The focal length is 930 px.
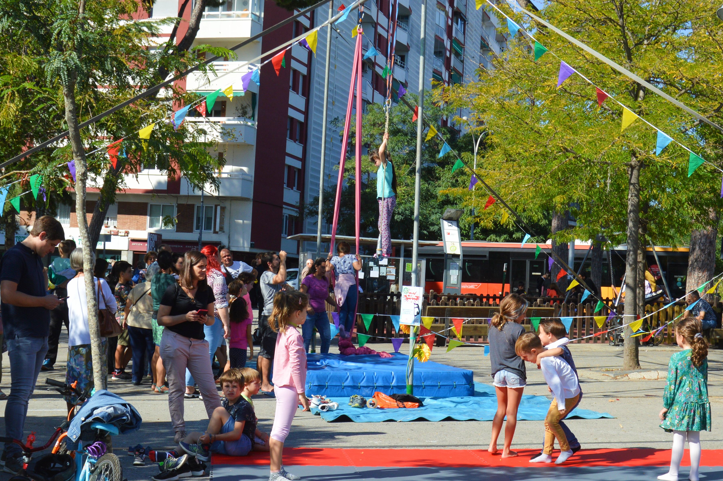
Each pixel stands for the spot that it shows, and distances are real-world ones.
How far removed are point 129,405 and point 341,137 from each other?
45.4m

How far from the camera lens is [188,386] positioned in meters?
12.4

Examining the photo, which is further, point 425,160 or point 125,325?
point 425,160

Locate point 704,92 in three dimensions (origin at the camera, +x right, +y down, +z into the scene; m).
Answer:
(5.57, -2.40, 14.91)

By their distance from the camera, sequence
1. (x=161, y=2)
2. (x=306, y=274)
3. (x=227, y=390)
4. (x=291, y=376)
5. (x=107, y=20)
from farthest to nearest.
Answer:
(x=161, y=2), (x=306, y=274), (x=107, y=20), (x=227, y=390), (x=291, y=376)

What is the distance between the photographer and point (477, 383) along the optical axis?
45.6 ft

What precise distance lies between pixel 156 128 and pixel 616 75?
8.39m

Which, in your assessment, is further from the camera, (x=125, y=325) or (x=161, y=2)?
(x=161, y=2)

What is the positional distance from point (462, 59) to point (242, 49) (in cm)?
2221

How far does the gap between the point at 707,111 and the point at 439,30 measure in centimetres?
4557

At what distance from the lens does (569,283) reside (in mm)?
25213

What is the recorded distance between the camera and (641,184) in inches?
616

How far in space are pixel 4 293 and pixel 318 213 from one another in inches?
1150

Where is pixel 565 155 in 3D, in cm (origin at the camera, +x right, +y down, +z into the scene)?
(336, -140, 1521)

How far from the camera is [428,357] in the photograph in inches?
453

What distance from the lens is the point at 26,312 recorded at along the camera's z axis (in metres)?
6.82

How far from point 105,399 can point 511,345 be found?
12.9 ft

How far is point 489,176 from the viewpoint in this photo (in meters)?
17.4

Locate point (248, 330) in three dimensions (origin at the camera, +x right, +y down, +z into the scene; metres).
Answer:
(-1.44, 1.16, 12.00)

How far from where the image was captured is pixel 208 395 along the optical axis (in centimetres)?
773

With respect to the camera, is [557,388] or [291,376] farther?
[557,388]

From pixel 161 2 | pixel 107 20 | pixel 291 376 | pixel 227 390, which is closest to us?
pixel 291 376

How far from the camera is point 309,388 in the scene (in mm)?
11806
